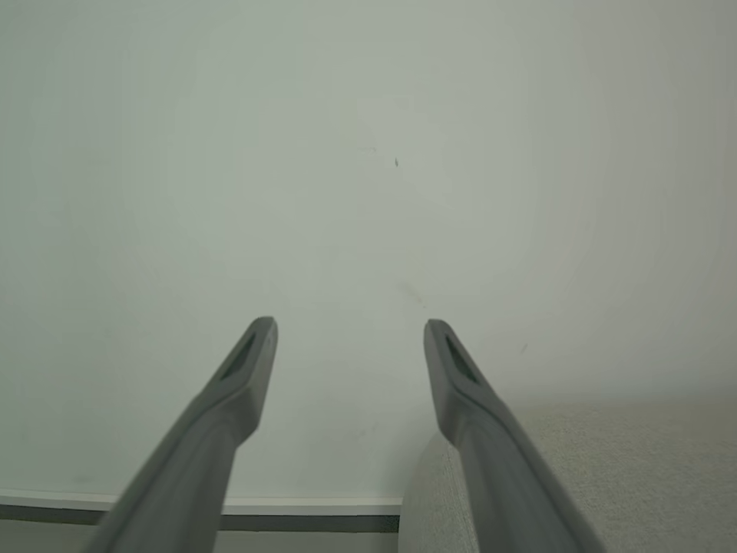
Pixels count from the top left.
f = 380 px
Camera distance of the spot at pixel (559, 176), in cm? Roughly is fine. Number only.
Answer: 47
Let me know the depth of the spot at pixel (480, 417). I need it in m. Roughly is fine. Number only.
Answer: 0.08
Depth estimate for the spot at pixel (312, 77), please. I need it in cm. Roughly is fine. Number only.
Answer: 44
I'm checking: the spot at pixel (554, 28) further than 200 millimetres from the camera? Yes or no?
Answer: yes
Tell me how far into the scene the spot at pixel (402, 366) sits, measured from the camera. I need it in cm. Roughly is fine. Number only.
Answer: 54
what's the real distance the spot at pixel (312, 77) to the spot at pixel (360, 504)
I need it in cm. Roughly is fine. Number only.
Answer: 63
